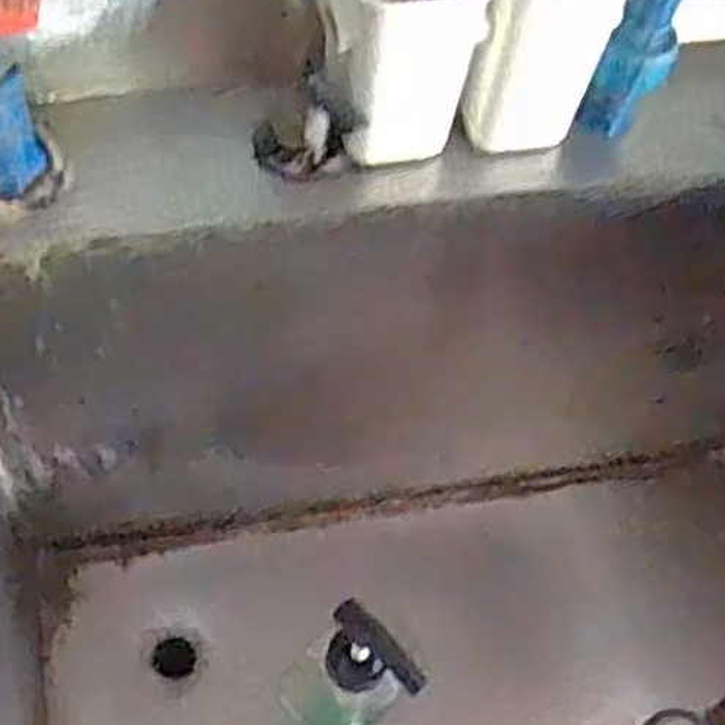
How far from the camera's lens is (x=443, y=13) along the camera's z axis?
0.53 metres

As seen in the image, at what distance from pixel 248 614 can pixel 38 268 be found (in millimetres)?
404

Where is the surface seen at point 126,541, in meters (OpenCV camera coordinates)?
(-0.200, 0.152, 0.893)

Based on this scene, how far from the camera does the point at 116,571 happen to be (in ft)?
2.88

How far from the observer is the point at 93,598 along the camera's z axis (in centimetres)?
86.2

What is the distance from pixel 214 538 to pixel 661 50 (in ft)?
1.74

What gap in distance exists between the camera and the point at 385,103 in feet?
1.83

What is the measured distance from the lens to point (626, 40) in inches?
22.97

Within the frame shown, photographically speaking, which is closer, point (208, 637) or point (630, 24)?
point (630, 24)

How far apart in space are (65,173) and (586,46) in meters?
0.28

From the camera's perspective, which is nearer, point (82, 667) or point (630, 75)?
point (630, 75)

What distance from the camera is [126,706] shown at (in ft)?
2.69

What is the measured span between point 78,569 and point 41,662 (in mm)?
85

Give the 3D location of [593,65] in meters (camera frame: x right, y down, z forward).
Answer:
(0.122, -0.157, 0.584)

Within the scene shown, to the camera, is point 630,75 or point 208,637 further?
point 208,637

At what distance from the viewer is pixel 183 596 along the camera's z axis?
0.88m

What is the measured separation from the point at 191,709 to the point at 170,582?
107 mm

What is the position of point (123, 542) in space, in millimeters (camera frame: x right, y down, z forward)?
(-202, 153, 891)

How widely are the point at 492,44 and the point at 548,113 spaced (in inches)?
2.50

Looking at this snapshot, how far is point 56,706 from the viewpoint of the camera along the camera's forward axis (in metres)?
0.80

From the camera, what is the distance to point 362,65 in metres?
0.54
